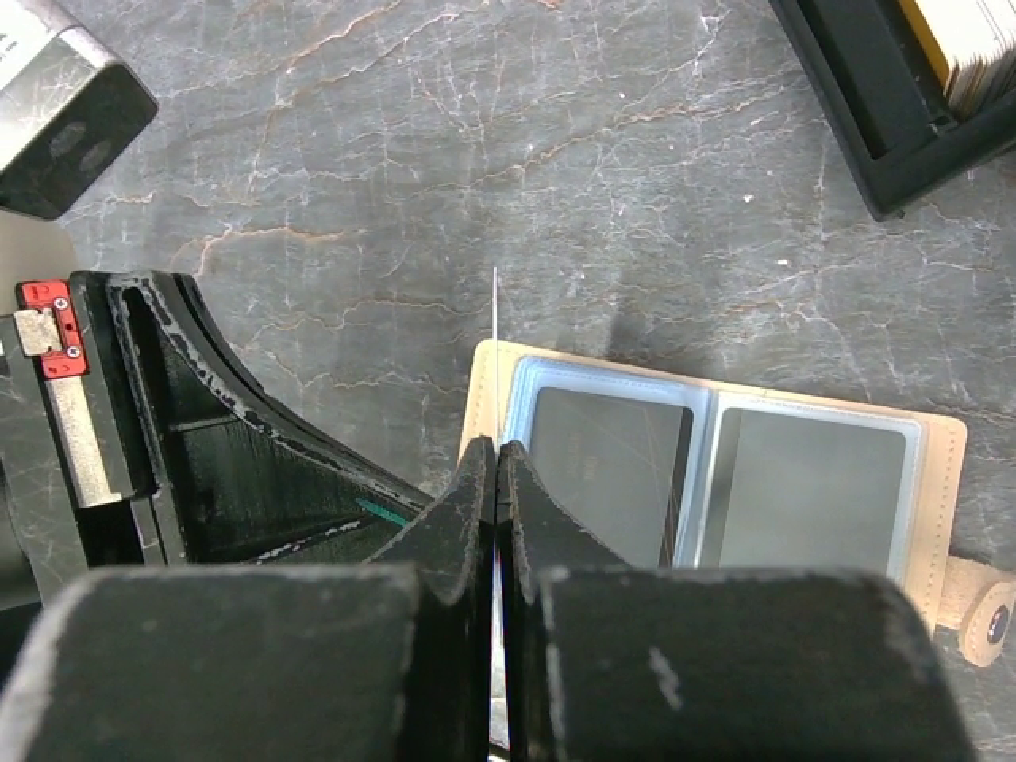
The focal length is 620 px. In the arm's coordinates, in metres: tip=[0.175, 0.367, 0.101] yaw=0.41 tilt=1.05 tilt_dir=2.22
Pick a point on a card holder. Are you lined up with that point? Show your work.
Card holder: pixel (723, 477)
Where the gripper would land if it went straight down: (587, 455)
Offset right in the picture ≈ 0.048 m
Offset up in the picture ≈ -0.008 m
Picture right, in the arm's axes = (cos(yaw), sin(yaw)) = (cos(0.41), sin(0.41)) = (0.917, 0.399)
Picture up, in the arm's axes = (-sin(yaw), cos(yaw)) = (-0.399, 0.917)
Move = offset right * picture right + offset up * picture up = 0.048 * (0.917, 0.399) + (-0.008) * (-0.399, 0.917) = (0.047, 0.012) m
New position = tip + move = (0.175, 0.367) + (0.047, 0.012) = (0.222, 0.379) m
Length of the move = sqrt(0.047^2 + 0.012^2) = 0.049 m
Lined up (within 0.02 m)? 0.049 >= 0.02, so no
